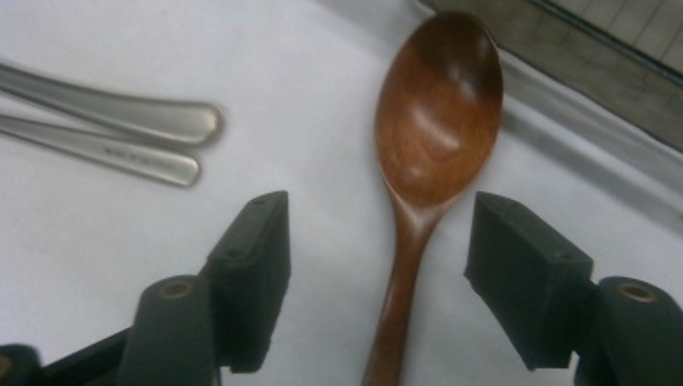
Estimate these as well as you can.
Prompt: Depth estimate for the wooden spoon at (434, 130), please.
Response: ~126 mm

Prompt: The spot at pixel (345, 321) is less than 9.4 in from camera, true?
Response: yes

